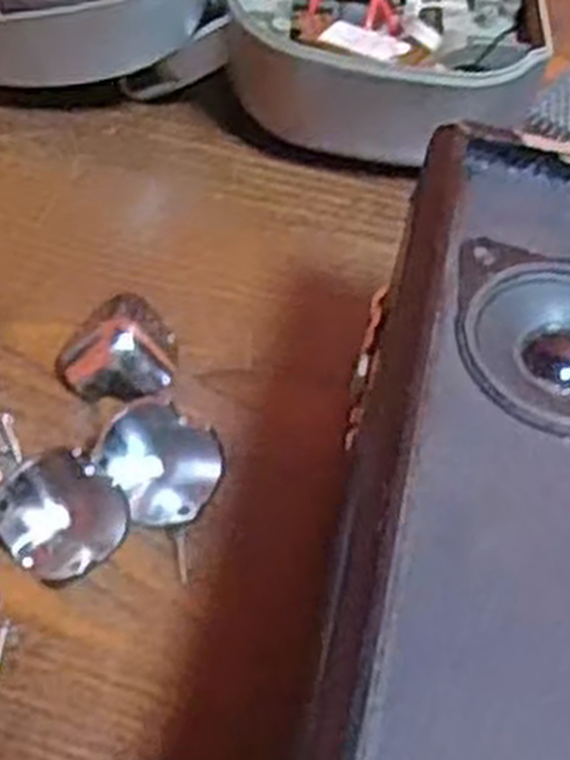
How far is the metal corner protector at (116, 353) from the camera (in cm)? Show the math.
Edges: (55, 362), (177, 361)
Actual size ≈ 3.8 cm
Size in pixels = √((177 − 55)² + (362 − 361)²) = 122 px
Focal length ≈ 1140 px
Distance from the camera = focal length × actual size ÷ size in pixels = 1140 × 3.8 ÷ 122 = 35.5 cm
